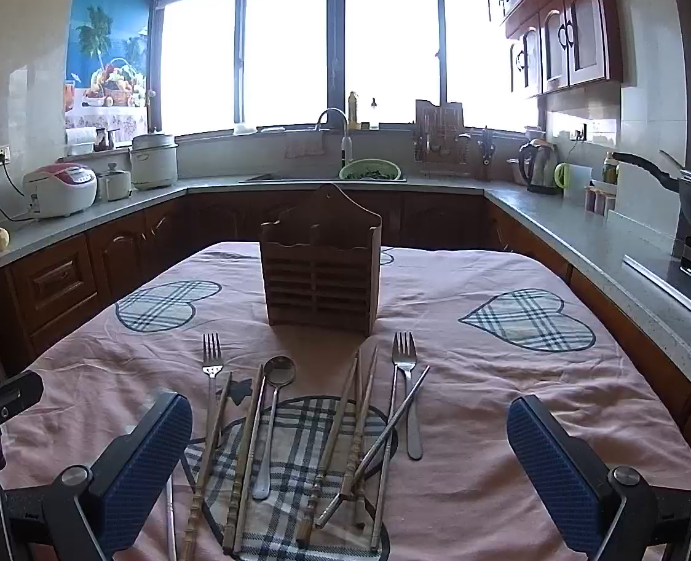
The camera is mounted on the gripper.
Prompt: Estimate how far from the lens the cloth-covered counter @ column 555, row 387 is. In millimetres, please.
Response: 317 mm

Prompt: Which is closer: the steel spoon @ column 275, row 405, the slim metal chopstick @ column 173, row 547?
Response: The slim metal chopstick

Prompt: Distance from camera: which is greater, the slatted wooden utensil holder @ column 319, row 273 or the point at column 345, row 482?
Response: The slatted wooden utensil holder @ column 319, row 273

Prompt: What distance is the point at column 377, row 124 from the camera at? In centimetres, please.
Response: 186.7 cm

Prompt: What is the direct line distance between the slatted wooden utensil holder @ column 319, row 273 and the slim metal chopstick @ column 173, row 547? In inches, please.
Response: 12.5 in

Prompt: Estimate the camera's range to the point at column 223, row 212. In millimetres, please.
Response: 1607 mm

